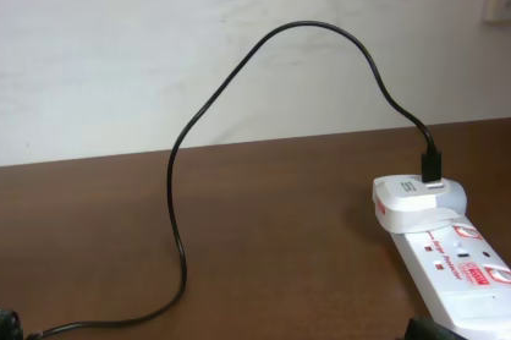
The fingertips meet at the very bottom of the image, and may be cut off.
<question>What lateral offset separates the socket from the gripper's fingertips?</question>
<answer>Right: 17.9 centimetres</answer>
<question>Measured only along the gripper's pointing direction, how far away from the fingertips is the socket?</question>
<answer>17.1 centimetres</answer>
